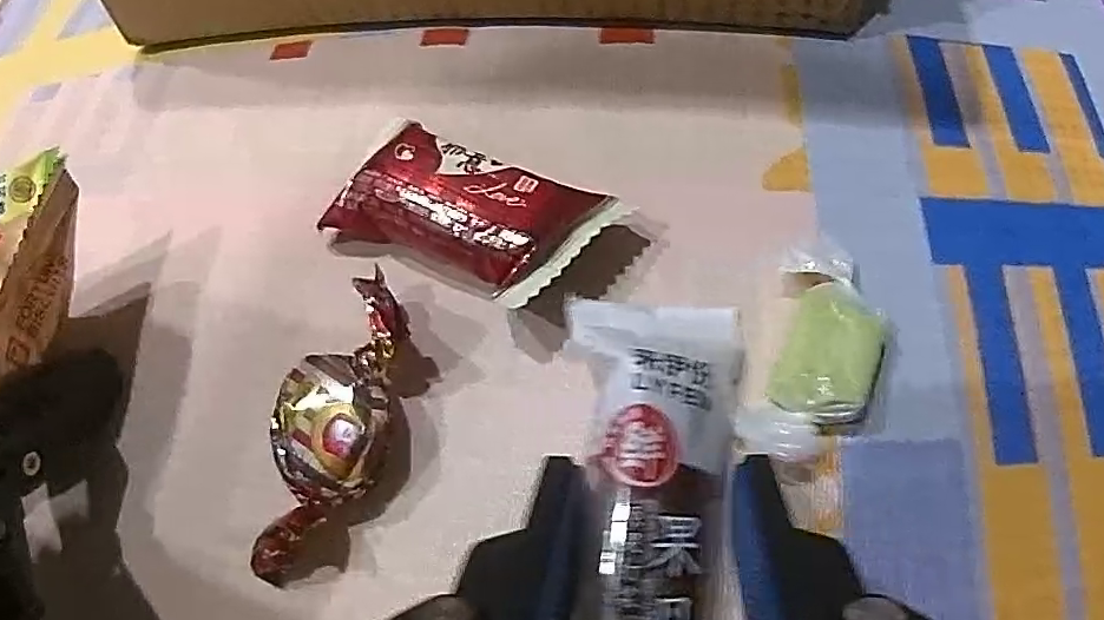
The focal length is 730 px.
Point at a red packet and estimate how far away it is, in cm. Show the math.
Pixel: (468, 208)
Edges: (450, 279), (495, 161)
Size in pixels = sqrt((495 - 450)^2 + (279 - 161)^2) = 126 px
Real size: about 2.5 cm
Distance = focal length * real size / size in pixels = 730 * 2.5 / 126 = 14.5 cm
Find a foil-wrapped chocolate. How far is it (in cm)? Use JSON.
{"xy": [333, 427], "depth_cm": 11.7}
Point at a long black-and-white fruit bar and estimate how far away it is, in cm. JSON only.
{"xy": [652, 534], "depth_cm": 10.8}
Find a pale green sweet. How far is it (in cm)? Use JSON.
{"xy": [821, 356], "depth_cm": 13.1}
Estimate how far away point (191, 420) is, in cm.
13.4
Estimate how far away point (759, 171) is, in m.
0.16
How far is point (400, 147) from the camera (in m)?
0.14
